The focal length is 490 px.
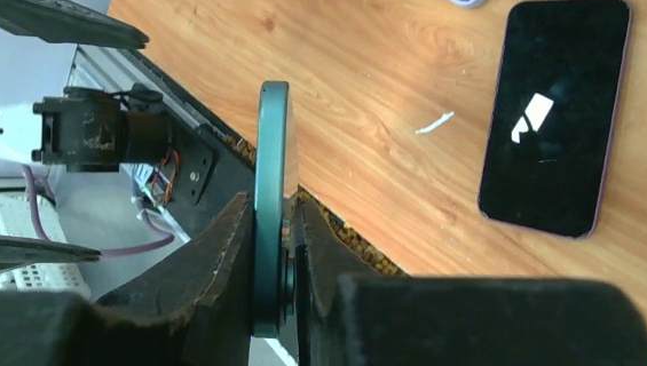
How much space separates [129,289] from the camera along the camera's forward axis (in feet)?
0.252

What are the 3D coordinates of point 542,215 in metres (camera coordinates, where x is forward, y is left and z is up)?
(0.314, -0.135, -0.020)

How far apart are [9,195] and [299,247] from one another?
33.66 inches

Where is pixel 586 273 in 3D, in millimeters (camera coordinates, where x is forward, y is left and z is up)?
(309, -158, -54)

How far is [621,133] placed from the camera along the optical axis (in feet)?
0.966

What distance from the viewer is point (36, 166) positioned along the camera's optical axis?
2.703 feet

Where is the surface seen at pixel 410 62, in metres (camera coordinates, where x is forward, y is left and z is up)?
(0.380, -0.067, 0.094)

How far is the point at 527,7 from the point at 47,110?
429mm

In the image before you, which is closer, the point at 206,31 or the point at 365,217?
the point at 365,217

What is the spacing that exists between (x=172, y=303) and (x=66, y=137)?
0.466m

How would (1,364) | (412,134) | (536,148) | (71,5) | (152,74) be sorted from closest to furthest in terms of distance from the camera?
(1,364), (71,5), (536,148), (412,134), (152,74)

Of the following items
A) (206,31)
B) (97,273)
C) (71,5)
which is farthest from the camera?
(97,273)

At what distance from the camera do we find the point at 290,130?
13.7 centimetres

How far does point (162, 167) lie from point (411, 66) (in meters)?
0.342

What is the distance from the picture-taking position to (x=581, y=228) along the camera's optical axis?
0.986 ft

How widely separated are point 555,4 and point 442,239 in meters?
0.175

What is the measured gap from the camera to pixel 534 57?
316mm

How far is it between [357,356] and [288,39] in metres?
0.458

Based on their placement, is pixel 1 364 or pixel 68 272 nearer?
pixel 1 364

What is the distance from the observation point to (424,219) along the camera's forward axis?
1.236 ft

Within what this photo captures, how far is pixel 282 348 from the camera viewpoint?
1.545 feet

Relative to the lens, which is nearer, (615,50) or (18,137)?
(615,50)

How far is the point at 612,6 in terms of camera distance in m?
0.287
